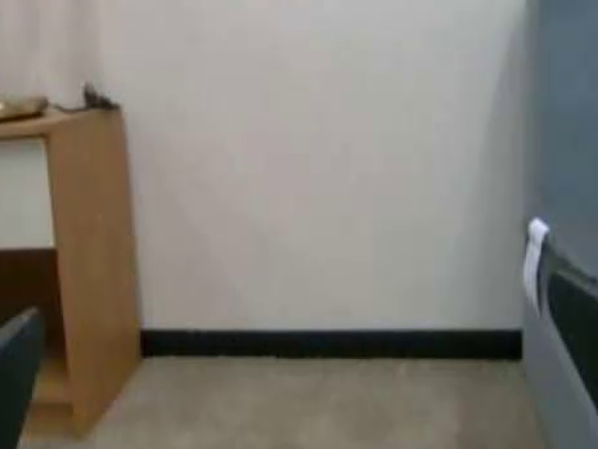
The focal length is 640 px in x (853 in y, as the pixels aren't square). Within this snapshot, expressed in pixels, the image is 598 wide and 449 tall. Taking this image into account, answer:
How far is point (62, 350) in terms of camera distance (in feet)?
4.183

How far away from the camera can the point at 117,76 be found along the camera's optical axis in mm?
1346

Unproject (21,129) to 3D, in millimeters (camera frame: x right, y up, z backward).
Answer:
(-466, 120, -1029)

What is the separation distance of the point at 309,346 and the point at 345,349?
77mm

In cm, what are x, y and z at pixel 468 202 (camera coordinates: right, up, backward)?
(33.6, 3.2, -129.4)

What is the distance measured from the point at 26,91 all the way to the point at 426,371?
3.216 ft

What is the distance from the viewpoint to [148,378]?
4.353 ft

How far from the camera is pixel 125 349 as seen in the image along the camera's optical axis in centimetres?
132.4

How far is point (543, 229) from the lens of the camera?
90.8cm

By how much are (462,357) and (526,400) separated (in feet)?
0.602

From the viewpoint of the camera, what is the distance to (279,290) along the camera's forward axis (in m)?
1.373

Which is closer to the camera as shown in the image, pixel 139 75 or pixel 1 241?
pixel 1 241

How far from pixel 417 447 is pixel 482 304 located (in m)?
0.348

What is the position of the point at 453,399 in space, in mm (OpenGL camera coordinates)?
(285, -245, -1201)

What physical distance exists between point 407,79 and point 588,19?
0.330 metres

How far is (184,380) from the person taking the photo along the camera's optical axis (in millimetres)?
1320

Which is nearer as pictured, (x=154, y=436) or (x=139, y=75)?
(x=154, y=436)

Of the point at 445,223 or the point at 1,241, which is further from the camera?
the point at 445,223

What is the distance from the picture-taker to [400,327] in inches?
53.23

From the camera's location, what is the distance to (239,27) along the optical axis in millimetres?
1298

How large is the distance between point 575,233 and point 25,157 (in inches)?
33.40
